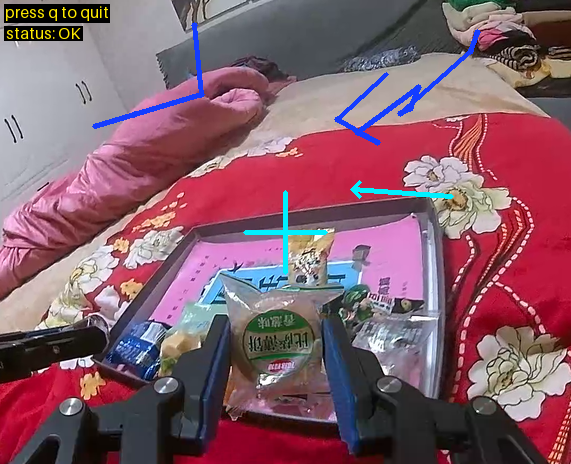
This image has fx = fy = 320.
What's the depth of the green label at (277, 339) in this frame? 4.1 inches
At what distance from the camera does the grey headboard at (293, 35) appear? 71.2 inches
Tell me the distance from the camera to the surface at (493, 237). 9.7 inches
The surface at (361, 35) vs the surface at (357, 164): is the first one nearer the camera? no
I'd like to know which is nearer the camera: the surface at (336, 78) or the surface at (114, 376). the surface at (114, 376)
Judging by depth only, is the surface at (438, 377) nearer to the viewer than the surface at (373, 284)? yes
